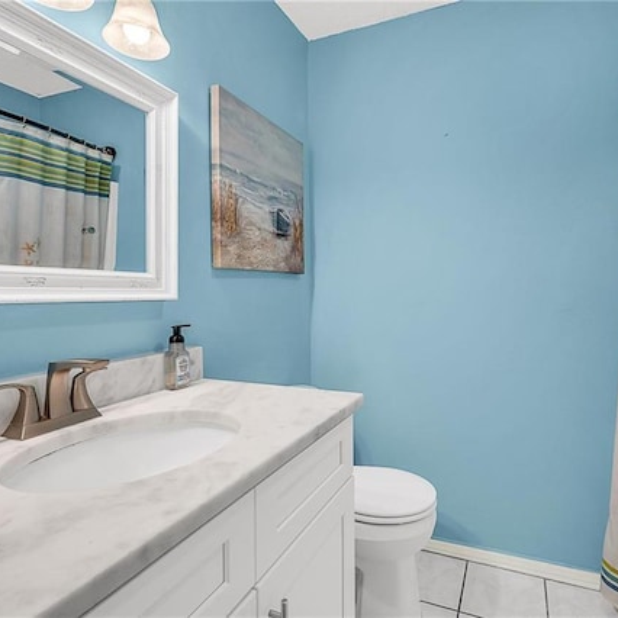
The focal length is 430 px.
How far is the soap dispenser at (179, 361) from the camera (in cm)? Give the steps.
Opposite edges: (178, 324), (178, 389)
True size ≈ 18.2 cm
Size in the image = 389 - 324 = 65 px
Distance from the camera = focal length * true size / size in the image = 430 * 18.2 / 65 = 120.4 cm
